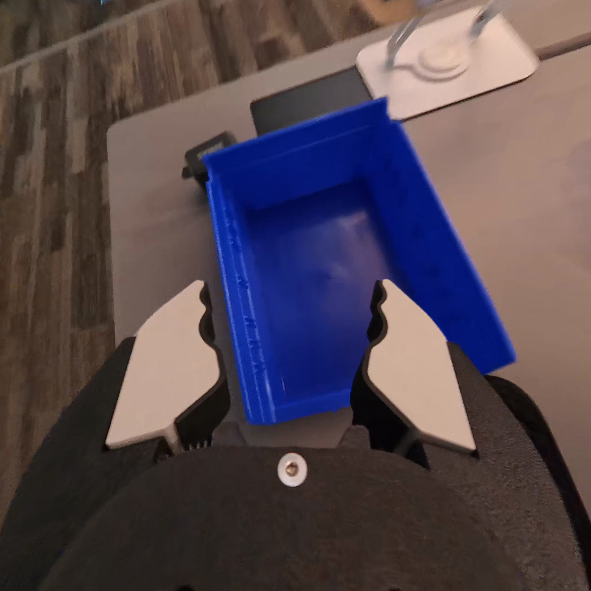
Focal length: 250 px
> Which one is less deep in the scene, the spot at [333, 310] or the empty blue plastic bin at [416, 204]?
the empty blue plastic bin at [416, 204]
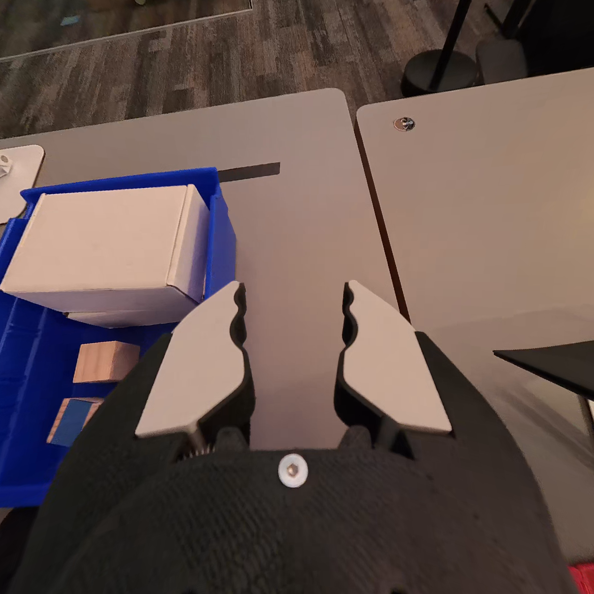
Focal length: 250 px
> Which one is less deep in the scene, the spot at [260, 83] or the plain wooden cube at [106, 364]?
the plain wooden cube at [106, 364]
